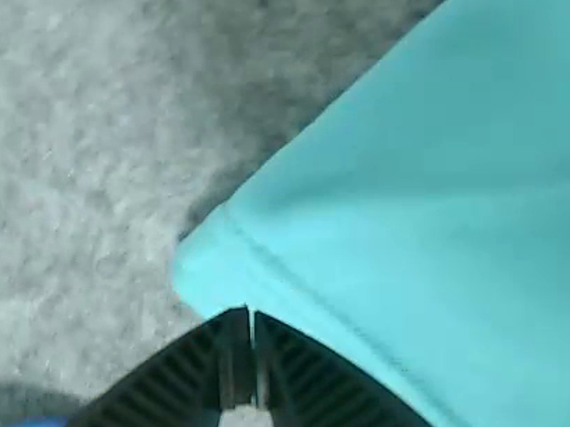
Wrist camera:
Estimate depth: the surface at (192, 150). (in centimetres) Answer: about 17.0 cm
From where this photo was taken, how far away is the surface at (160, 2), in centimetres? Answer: about 16.2 cm
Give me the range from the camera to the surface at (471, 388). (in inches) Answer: about 6.7 in
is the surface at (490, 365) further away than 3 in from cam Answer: yes
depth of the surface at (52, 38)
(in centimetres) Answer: about 16.8 cm
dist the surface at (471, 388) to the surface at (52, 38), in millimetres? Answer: about 147 mm
